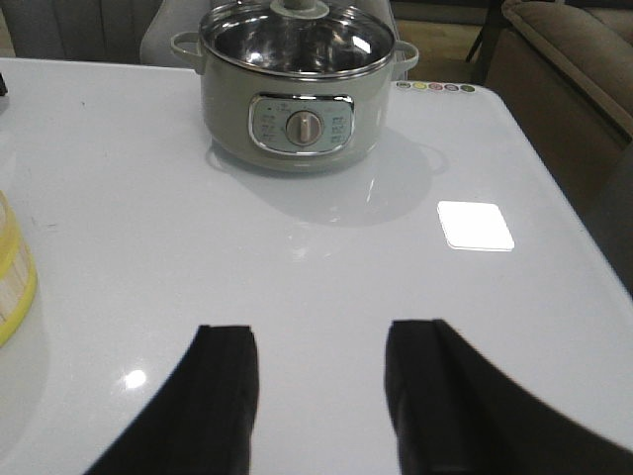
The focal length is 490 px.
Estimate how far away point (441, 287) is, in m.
0.500
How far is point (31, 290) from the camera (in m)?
0.443
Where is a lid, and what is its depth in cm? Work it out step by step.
Position in the image: (341, 42)
Endpoints: (199, 33), (393, 45)
Span in the image = √((393 - 199)² + (45 - 33)²) = 194 px
True span ≈ 23.2 cm
Depth = focal length · true span / span in the image = 490 · 23.2 / 194 = 58.6 cm
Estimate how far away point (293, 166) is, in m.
0.587
